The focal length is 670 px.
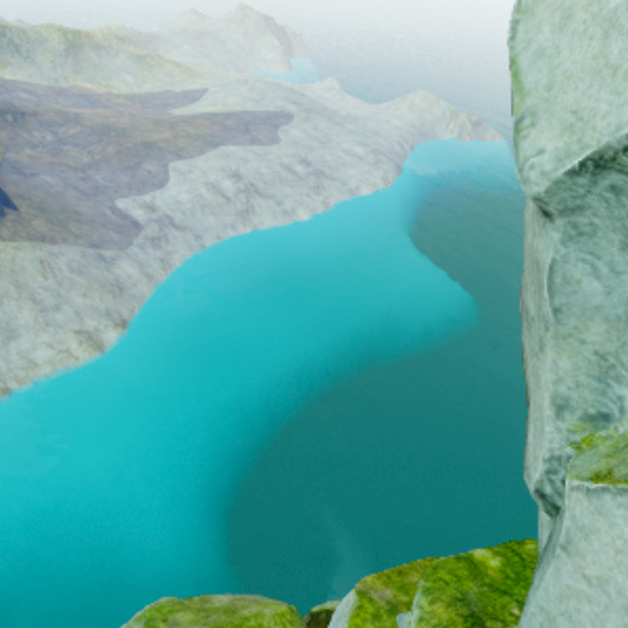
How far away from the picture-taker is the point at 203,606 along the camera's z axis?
36.4ft

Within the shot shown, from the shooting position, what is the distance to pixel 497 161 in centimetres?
6947

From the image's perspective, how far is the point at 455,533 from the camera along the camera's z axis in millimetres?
38188

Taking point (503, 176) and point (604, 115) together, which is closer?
point (604, 115)

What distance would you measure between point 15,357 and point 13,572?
9.59 meters

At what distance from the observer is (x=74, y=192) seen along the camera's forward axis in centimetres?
3833

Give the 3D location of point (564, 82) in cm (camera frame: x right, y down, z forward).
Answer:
(117, -110, 333)

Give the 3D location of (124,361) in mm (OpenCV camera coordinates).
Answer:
(-9196, 2299, 31142)

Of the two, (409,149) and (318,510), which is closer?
(318,510)

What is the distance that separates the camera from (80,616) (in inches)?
908

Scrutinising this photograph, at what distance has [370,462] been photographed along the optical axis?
39.7 meters

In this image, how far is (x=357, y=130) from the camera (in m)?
60.4

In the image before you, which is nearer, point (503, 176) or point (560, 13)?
point (560, 13)

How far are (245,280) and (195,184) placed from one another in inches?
321

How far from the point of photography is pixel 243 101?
58.4 metres

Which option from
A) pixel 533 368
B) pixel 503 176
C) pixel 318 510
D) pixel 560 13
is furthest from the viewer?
pixel 503 176

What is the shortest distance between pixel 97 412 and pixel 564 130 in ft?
90.1

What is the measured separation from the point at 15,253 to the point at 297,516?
63.5 feet

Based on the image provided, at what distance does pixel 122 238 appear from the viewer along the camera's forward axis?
37458mm

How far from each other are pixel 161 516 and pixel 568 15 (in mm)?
24912

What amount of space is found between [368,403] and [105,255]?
17.5 meters

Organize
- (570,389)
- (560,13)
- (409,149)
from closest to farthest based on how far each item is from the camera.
(560,13), (570,389), (409,149)

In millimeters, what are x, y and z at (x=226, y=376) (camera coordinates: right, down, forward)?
(-4527, 3138, 33042)
